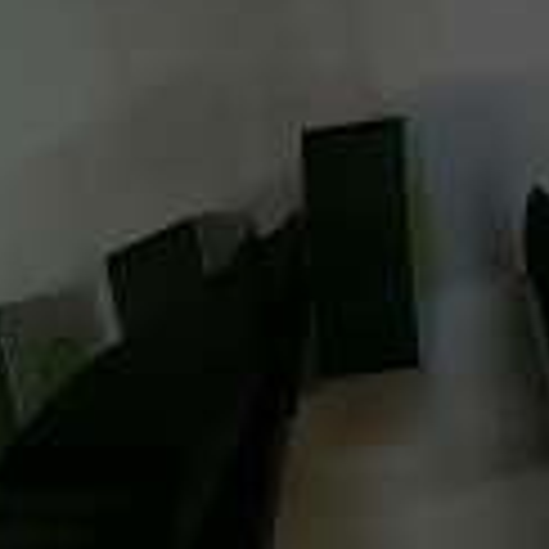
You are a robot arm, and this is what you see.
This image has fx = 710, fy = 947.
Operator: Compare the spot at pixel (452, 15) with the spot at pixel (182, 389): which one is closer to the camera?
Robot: the spot at pixel (182, 389)
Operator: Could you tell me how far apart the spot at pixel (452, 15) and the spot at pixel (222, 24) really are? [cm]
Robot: 5.7 cm
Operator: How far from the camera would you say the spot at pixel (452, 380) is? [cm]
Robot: 16.4 cm
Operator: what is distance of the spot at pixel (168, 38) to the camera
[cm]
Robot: 17.9 cm
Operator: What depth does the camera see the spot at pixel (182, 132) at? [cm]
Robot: 17.9 cm
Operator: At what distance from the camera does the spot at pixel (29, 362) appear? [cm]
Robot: 15.9 cm
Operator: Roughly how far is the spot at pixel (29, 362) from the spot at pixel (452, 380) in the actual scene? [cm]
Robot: 9.2 cm
